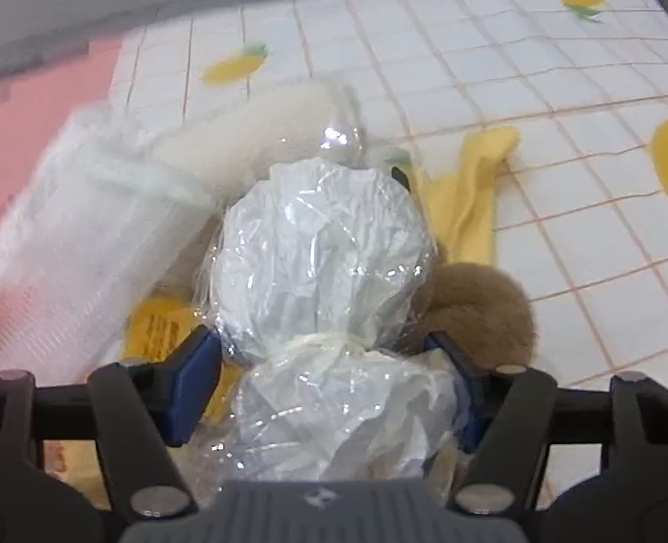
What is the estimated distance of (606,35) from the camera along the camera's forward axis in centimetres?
38.9

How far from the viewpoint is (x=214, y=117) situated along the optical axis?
0.808ft

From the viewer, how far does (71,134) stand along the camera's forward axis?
0.909ft

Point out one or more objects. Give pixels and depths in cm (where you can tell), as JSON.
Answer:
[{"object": "clear pouch", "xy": [89, 230]}, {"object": "checked cloth", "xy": [666, 340], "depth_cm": 22.2}, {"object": "yellow cloth", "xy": [470, 193], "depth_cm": 27.6}, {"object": "cream roll", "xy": [259, 134], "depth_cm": 22.9}]

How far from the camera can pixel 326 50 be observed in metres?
0.404

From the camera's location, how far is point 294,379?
113 millimetres

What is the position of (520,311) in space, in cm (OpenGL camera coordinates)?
(6.3, -1.4, -18.2)

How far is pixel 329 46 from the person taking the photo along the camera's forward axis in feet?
1.338

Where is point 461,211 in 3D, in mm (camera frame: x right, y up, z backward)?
(65, 30, -277)

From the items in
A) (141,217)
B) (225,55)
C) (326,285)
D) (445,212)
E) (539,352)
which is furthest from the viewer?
(225,55)

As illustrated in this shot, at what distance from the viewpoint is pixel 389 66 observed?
381 millimetres

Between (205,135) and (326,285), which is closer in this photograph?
(326,285)

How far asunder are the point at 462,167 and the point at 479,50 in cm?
15.5

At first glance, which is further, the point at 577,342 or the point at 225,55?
the point at 225,55

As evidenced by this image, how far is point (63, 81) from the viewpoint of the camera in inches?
16.64

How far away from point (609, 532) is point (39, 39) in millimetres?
1850

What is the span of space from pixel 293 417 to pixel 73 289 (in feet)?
0.422

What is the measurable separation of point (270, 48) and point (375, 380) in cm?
37.0
